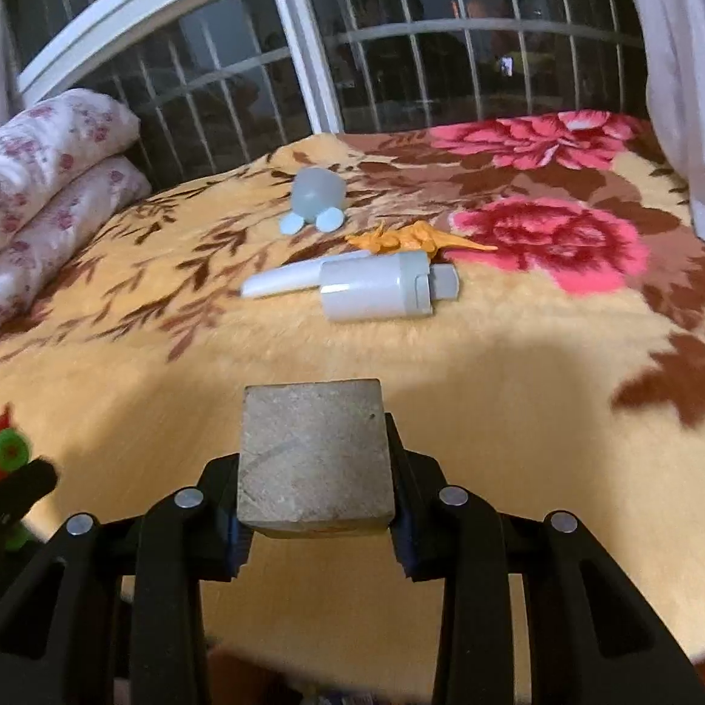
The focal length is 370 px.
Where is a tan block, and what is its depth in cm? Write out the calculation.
Position in the image: (317, 463)
Endpoints: (238, 464), (390, 455)
Apparent size = sqrt((390 - 238)^2 + (464 - 455)^2) = 152 px
Physical size ≈ 3.6 cm
Depth = focal length * physical size / apparent size = 370 * 3.6 / 152 = 8.8 cm
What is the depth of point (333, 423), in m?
0.090
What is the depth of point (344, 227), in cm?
38.0
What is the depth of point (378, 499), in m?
0.077
